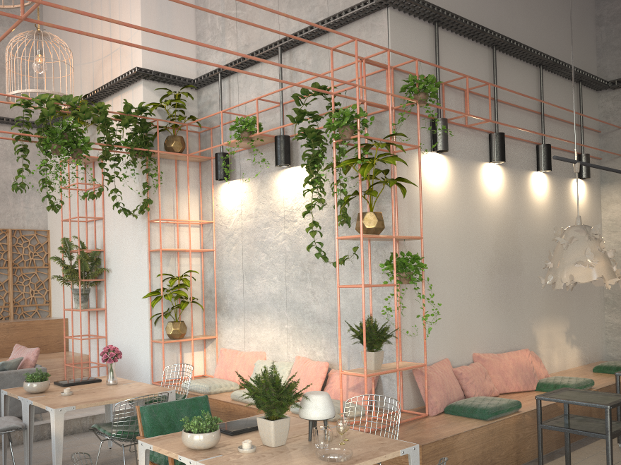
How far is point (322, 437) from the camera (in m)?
3.849
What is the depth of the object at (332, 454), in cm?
365.9
